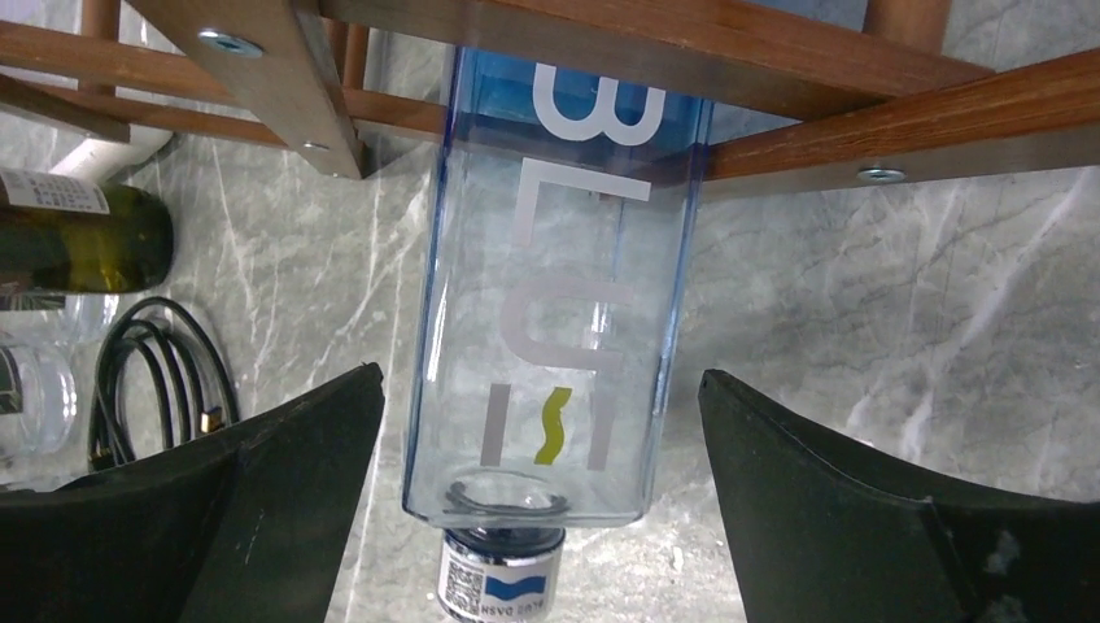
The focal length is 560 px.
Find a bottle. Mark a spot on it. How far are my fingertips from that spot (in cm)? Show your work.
Where the fingertips would meet: at (538, 380), depth ≈ 14.9 cm
Bottle: at (86, 234), depth ≈ 33.1 cm
Ahead = object depth − fingertip depth = 33.1 − 14.9 = 18.2 cm
Right of the fingertips ≈ -27.6 cm
Down from the fingertips ≈ -6.3 cm
Distance = √(ahead² + right² + down²) = √(18.2² + (-27.6)² + (-6.3)²) = 33.7 cm
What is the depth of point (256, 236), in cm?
33.0
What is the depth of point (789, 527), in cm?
8.9
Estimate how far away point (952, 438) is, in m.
0.16
